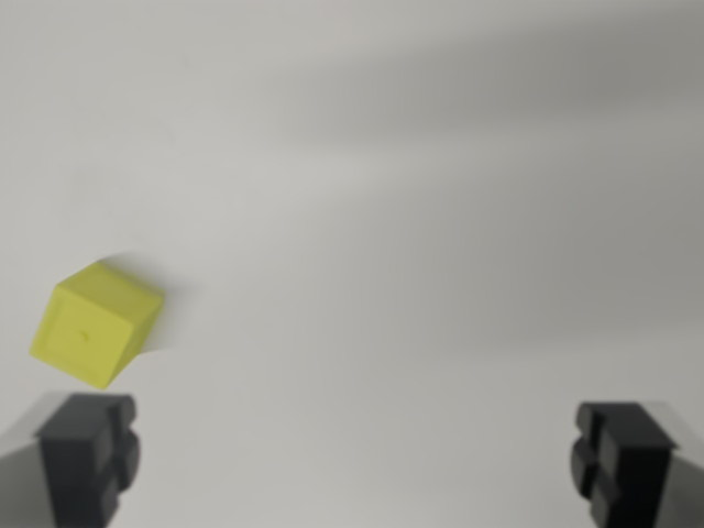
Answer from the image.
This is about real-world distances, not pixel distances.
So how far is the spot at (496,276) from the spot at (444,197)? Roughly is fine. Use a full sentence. The spot at (444,197) lies at a distance from the spot at (496,276) of about 68 millimetres.
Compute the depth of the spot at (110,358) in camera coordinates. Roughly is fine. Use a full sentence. The range from the camera to the spot at (110,358) is 363 millimetres.
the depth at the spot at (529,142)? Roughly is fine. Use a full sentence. The spot at (529,142) lies at roughly 366 millimetres from the camera.
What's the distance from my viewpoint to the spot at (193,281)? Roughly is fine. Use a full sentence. The distance from the camera to the spot at (193,281) is 403 millimetres.
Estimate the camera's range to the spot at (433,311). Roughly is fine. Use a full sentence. The z-distance from the camera to the spot at (433,311) is 401 millimetres.
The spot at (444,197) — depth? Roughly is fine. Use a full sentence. In this image, the depth of the spot at (444,197) is roughly 378 millimetres.
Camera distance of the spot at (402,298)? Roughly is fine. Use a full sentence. From the viewpoint of this photo, the spot at (402,298) is 400 millimetres away.
